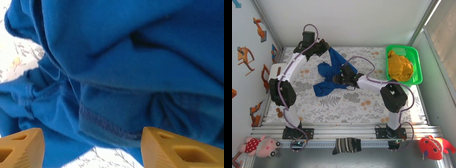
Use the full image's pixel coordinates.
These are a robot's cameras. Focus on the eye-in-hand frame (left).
Prompt: How should I move, left or right, to get my gripper in line with the t-shirt seen at (x=129, y=51)?
Response: right

Prompt: Tell me how far into the scene the t-shirt seen at (x=129, y=51) sits, measured from the camera. In cm, please.
Response: 8.8

Prompt: Gripper-frame vertical error to the t-shirt seen at (x=129, y=51) in cm? Use signs: + is up.
Response: +4.1

